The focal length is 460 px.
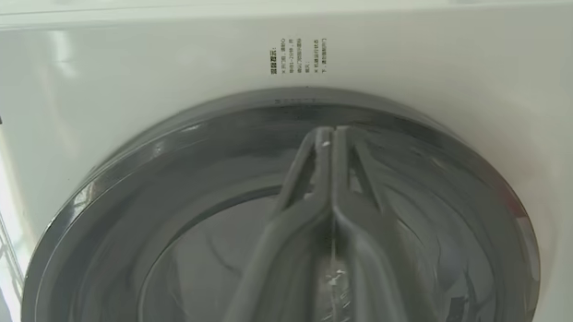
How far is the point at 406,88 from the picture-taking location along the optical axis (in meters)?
0.39

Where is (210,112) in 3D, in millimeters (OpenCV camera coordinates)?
(-60, -40, 379)

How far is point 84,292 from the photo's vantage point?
0.45 meters

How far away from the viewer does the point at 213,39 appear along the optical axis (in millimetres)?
374

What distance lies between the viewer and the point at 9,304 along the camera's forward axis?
51.9 centimetres

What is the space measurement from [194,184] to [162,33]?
129mm

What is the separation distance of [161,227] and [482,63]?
1.073 feet

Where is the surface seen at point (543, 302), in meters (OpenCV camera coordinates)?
(0.297, 0.165, 0.498)

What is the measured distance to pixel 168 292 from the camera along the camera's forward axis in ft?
1.62

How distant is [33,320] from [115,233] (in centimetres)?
10.8

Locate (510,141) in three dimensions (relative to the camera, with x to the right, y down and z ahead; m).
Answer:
(0.215, -0.018, 0.412)

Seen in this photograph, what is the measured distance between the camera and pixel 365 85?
0.39m

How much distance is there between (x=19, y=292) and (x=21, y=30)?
0.883ft

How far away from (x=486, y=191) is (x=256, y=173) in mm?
212

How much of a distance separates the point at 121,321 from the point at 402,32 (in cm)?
38.5

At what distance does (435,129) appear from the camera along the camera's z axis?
381 mm

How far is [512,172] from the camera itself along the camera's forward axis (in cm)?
42.5

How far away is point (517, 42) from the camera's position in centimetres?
37.5
